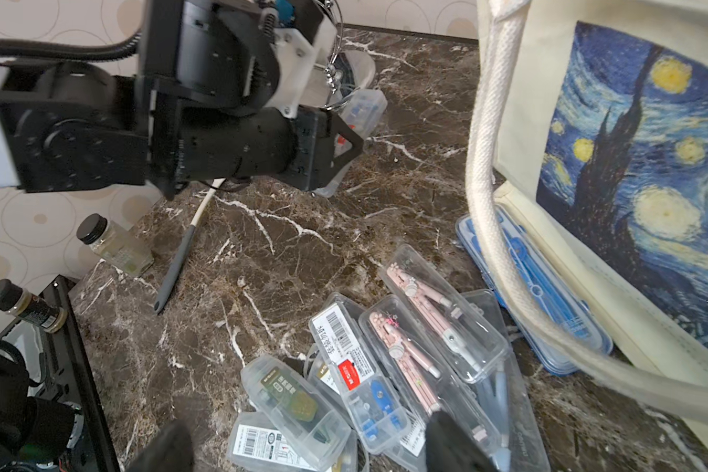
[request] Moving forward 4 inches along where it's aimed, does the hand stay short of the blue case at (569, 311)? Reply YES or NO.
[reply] YES
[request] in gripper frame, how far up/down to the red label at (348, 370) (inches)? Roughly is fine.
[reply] down 6
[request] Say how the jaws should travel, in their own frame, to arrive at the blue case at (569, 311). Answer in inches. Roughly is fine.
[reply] right 8, down 4, forward 7
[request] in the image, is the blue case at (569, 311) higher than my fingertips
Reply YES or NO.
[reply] YES
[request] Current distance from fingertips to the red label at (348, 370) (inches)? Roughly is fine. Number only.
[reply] 9
